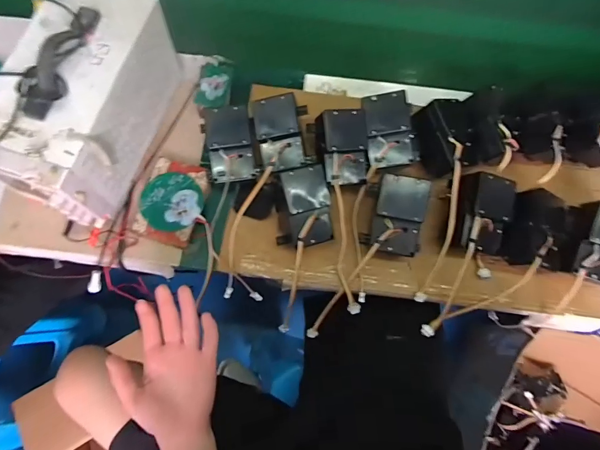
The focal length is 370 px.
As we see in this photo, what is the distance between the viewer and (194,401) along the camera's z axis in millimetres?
394

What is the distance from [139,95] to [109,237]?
19.3 centimetres

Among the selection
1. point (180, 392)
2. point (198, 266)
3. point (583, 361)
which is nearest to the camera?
point (180, 392)

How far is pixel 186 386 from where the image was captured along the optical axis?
394 millimetres

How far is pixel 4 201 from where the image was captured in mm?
489

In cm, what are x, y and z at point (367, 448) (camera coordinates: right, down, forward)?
(12.0, 40.6, 68.2)

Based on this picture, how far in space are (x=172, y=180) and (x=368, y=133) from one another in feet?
0.93

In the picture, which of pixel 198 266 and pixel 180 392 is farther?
pixel 198 266

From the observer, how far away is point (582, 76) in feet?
2.19

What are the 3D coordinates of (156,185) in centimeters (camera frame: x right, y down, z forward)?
(-20.2, -5.5, 50.4)

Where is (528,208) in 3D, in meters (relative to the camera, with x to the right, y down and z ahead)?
(0.298, -0.022, 0.508)

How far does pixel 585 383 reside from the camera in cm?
117.1

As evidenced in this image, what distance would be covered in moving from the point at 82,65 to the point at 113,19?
71mm

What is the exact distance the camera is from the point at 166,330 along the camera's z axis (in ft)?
1.30

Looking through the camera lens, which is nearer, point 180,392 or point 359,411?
point 180,392

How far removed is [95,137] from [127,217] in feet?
0.47

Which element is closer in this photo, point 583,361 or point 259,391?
point 259,391

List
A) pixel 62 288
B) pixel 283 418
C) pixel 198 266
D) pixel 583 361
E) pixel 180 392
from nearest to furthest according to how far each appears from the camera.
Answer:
pixel 180 392
pixel 198 266
pixel 283 418
pixel 62 288
pixel 583 361

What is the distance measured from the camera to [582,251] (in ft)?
1.67

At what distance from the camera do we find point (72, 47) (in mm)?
381

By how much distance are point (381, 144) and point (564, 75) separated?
40.2 cm

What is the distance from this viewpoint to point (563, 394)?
111.6 cm

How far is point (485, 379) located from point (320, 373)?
1.560ft
